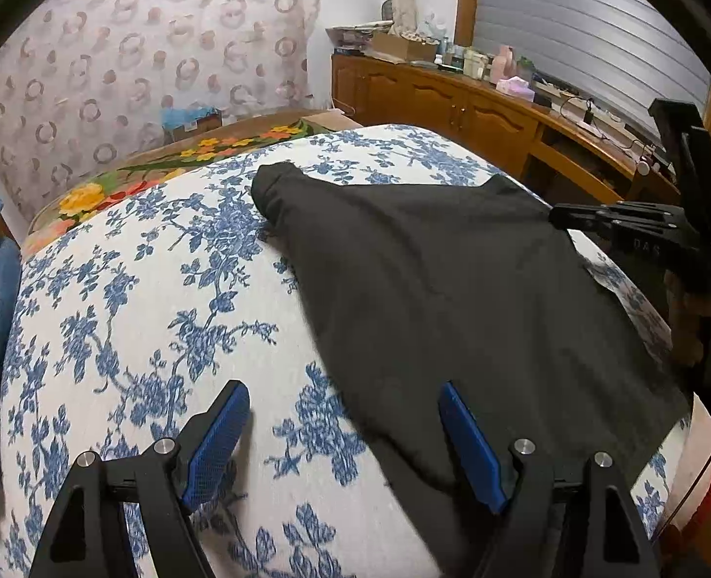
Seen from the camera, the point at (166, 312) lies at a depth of 0.15 m.
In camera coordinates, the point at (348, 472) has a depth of 0.10 m.
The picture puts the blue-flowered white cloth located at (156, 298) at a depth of 0.15 m.
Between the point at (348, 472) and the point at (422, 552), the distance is 0.05 m.
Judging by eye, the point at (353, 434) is 0.11 m from the camera.
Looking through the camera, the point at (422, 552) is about 0.08 m away.
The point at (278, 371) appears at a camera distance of 0.13 m.
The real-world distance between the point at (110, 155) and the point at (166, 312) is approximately 1.86 m.
